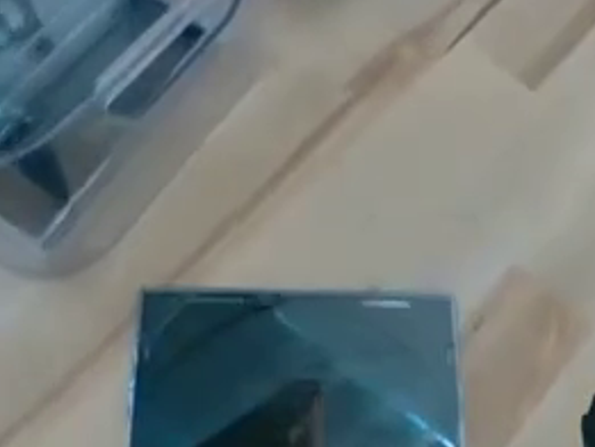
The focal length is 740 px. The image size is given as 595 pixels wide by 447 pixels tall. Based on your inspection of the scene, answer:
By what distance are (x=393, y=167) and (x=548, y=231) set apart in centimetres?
7.8

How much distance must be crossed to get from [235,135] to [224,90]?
24 millimetres

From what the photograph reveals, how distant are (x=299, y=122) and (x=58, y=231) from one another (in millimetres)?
117

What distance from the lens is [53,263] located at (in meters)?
0.30

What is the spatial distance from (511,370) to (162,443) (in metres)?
0.15

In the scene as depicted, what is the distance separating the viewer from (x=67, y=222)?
31.2 cm

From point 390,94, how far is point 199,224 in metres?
0.11

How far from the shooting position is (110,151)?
1.083ft

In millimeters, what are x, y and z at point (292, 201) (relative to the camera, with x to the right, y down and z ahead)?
(-1, -9, 335)

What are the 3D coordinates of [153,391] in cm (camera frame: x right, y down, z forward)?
(-5.4, 6.5, 28.7)

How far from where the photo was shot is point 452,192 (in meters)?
0.34

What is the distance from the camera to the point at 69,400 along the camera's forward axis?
0.28 m

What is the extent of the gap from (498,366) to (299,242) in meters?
0.10

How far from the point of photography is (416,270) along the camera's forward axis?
325 mm

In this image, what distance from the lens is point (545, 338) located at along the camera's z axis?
311mm

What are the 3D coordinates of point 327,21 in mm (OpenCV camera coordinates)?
(16, -99, 375)

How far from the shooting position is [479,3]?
38.2cm

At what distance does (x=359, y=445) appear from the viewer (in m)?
0.29
